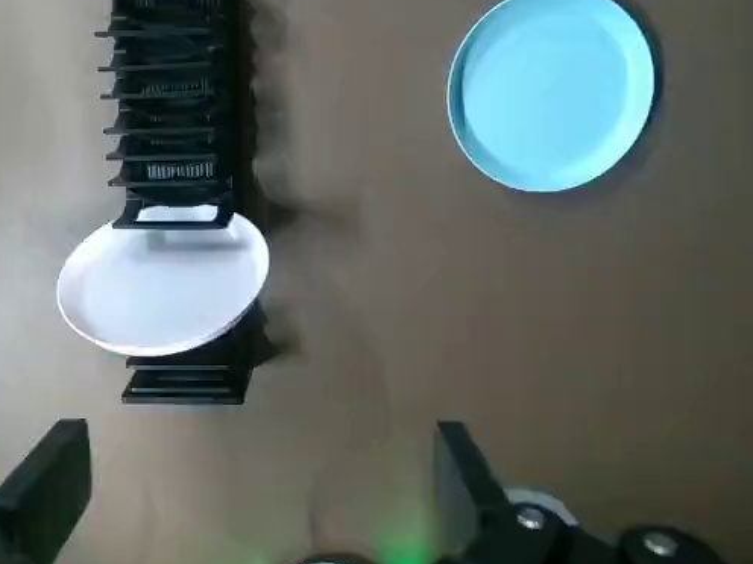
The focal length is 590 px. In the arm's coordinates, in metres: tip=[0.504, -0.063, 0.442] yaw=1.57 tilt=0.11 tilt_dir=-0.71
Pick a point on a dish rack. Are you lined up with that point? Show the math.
Dish rack: pixel (182, 128)
Going straight down, the gripper lands at: (321, 189)
Gap right in the image ≈ -0.125 m
Gap up in the image ≈ 0.063 m
Image right, in the arm's axes = (cos(yaw), sin(yaw)) = (cos(1.57), sin(1.57)) = (0.001, 1.000)
Image up, in the arm's axes = (-sin(yaw), cos(yaw)) = (-1.000, 0.001)
Move = gap right × image right + gap up × image up = -0.125 × (0.001, 1.000) + 0.063 × (-1.000, 0.001) = (-0.063, -0.125) m
New position = tip + move = (0.504, -0.063) + (-0.063, -0.125) = (0.441, -0.188) m
Distance to move = √((-0.063)² + (-0.125)²) = 0.140 m
Lined up (within 0.02 m)? 0.140 ≥ 0.02, so no
